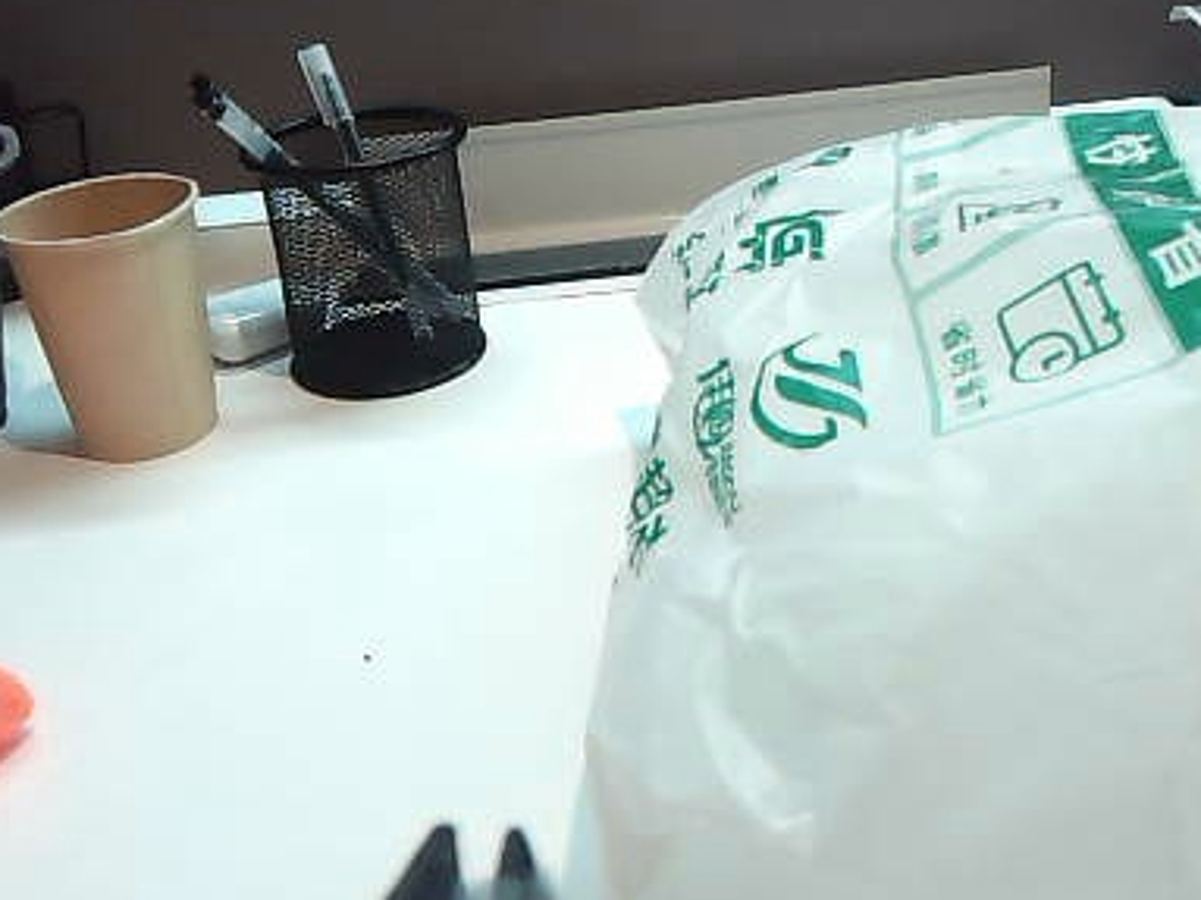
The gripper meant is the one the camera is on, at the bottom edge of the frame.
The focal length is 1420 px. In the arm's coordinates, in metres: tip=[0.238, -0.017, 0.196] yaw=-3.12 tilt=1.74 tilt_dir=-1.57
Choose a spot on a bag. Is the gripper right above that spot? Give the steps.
Bag: pixel (1099, 660)
Going straight down, the gripper lands: below the image
Gap right in the image ≈ 0.075 m
Gap up in the image ≈ 0.111 m
Image right, in the arm's axes = (cos(yaw), sin(yaw)) = (cos(-3.12), sin(-3.12)) = (-1.000, -0.022)
Image up, in the arm's axes = (-sin(yaw), cos(yaw)) = (0.022, -1.000)
Move = gap right · image right + gap up · image up = 0.075 · (-1.000, -0.022) + 0.111 · (0.022, -1.000) = (-0.073, -0.113) m
New position = tip + move = (0.238, -0.017) + (-0.073, -0.113) = (0.165, -0.130) m
Length of the move = √((-0.073)² + (-0.113)²) = 0.135 m
Lined up (within 0.02 m)? 0.135 ≥ 0.02, so no
